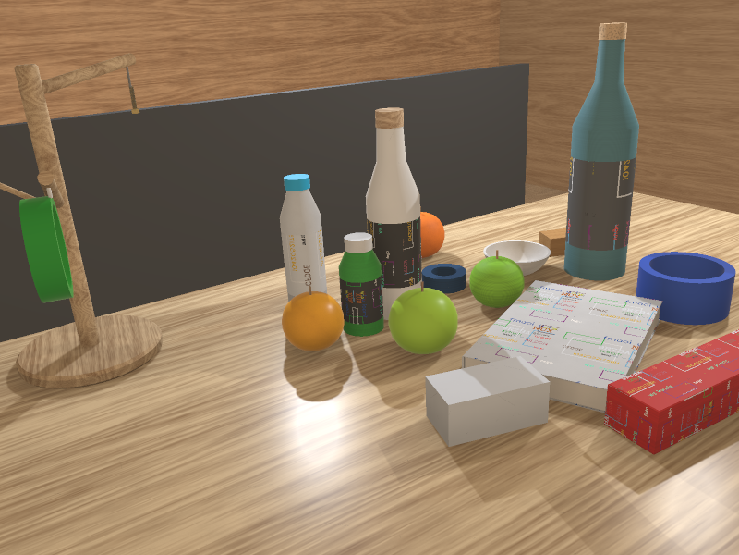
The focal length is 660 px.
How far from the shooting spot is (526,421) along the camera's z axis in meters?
0.550

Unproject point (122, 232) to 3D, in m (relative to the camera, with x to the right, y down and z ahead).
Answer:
(-0.371, -0.067, 0.998)

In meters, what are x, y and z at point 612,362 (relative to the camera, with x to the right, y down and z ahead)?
(0.220, 0.076, 0.599)

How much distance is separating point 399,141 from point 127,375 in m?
0.368

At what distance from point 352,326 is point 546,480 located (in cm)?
29.3

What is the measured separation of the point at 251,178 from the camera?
3.571 ft

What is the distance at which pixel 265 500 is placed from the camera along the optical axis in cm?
48.6

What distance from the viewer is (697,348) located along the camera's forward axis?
58.1cm

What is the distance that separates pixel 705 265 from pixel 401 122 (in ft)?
1.262

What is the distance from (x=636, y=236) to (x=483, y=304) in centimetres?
34.8

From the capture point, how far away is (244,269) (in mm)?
1128

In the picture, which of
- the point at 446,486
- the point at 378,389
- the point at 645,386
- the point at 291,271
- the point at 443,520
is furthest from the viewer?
the point at 291,271

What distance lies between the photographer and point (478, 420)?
534 mm

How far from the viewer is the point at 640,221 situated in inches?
41.11

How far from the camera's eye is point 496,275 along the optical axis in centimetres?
74.3

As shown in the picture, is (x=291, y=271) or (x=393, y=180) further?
(x=291, y=271)

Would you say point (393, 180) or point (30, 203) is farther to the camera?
point (393, 180)
